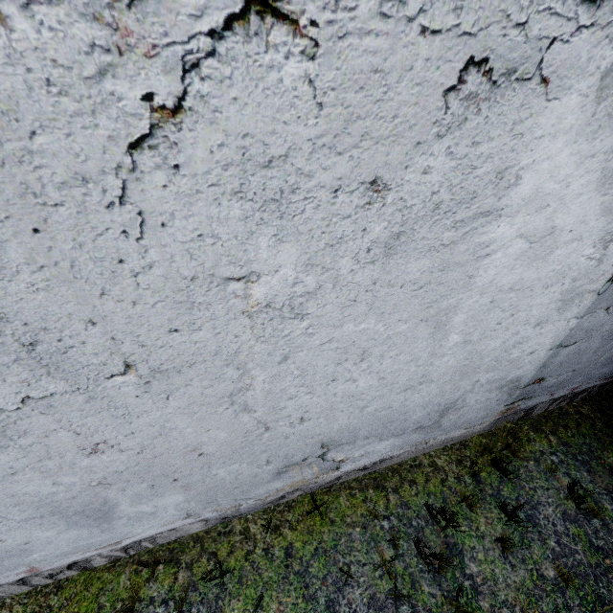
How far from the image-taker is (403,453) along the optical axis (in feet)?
15.5

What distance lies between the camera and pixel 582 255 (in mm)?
2641

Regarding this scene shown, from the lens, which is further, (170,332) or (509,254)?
(509,254)

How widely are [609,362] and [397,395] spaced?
13.1ft

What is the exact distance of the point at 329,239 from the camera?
1.78m

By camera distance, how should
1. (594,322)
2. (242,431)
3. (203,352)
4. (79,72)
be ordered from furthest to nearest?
(594,322) → (242,431) → (203,352) → (79,72)

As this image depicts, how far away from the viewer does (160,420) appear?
241 centimetres

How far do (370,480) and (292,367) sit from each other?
334cm

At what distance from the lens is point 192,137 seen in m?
1.25

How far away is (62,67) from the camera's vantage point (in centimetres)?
102

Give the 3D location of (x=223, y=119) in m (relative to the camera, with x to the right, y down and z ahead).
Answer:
(-0.34, -0.76, 1.25)

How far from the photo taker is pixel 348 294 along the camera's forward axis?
2109mm

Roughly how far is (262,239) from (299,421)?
6.88 ft

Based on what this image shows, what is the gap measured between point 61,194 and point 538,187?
8.62 feet

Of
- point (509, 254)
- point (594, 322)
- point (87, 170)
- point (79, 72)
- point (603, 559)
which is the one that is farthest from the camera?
point (603, 559)

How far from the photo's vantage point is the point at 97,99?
3.59ft

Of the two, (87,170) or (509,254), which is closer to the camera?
(87,170)

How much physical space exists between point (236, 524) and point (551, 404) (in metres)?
5.54

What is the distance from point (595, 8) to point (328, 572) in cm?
551

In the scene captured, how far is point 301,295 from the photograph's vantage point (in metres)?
1.99

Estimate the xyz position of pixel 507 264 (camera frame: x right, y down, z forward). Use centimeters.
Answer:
(158, -33, 242)

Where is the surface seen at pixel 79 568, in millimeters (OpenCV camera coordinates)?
(-2882, 3319, 3883)

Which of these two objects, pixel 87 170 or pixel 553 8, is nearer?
pixel 87 170
